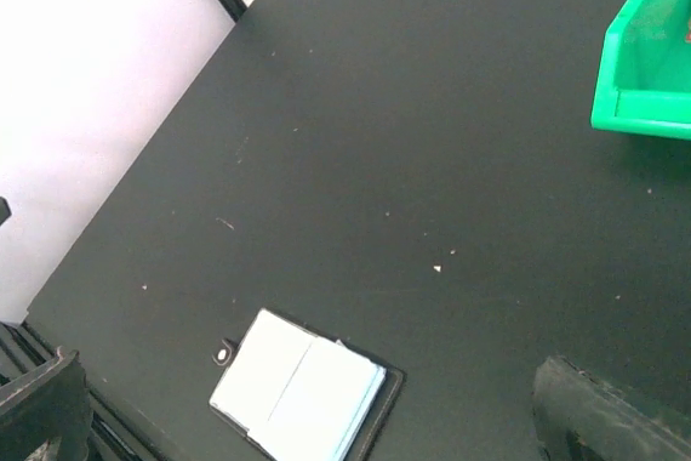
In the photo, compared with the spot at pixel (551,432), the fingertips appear higher.
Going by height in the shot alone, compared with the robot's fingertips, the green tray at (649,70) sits higher.
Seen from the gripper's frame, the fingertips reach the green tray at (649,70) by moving 25.7 cm to the right, 1.5 cm up and 29.9 cm forward.
